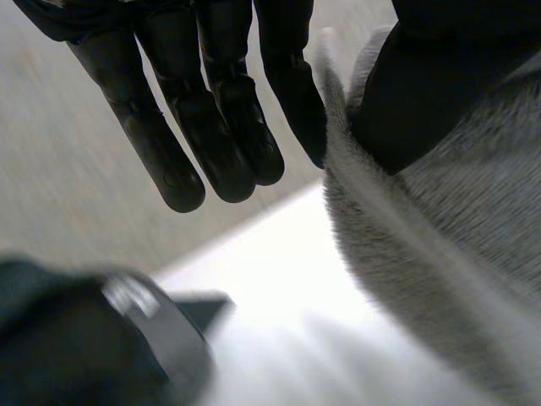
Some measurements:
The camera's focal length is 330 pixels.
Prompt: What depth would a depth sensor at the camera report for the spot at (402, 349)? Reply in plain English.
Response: Its depth is about 23.5 cm.

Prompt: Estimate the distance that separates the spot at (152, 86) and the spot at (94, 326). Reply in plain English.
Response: approx 41.6 cm

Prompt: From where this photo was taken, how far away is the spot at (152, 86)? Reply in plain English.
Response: Depth: 56.8 cm.

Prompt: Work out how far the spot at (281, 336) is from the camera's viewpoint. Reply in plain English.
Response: I'd say 30.0 cm.

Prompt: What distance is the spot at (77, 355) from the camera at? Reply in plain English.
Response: About 27.9 cm from the camera.

